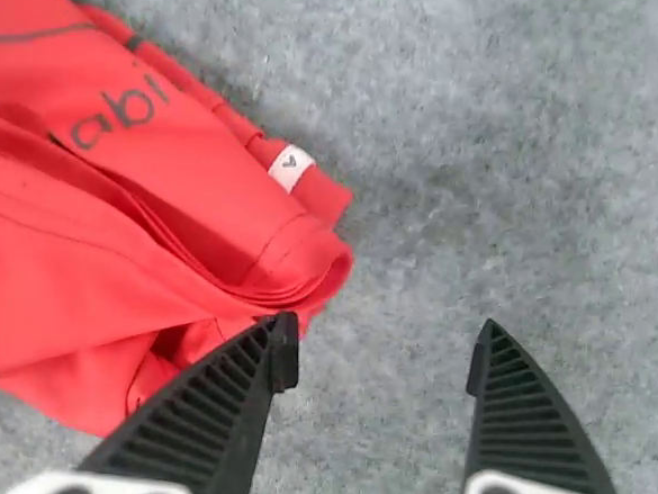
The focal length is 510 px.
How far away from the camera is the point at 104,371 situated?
0.164m

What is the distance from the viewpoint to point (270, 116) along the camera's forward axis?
0.191 meters

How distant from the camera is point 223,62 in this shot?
188 millimetres

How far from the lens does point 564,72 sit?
19.8 cm

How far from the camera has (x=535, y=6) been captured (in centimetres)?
19.6

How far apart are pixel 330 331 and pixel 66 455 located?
109 millimetres

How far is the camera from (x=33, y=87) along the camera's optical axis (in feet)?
0.533

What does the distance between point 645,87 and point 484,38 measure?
68 millimetres

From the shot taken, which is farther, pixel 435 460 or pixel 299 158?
pixel 435 460

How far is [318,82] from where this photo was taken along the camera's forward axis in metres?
0.191

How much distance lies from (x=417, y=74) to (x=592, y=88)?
0.070 metres

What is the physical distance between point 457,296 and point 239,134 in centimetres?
10.3

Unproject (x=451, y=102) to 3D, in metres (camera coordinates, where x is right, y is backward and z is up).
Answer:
(0.047, -0.195, 0.056)

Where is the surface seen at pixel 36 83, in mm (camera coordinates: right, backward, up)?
(-93, -162, 52)

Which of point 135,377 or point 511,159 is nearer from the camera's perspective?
point 135,377

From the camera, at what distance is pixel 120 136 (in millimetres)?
163
